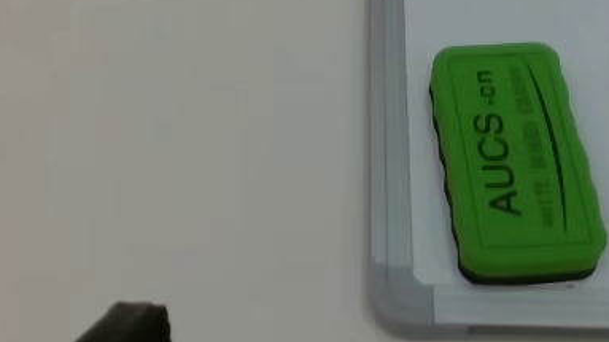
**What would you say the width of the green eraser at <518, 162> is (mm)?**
57 millimeters

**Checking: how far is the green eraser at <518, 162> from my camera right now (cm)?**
38.2 centimeters

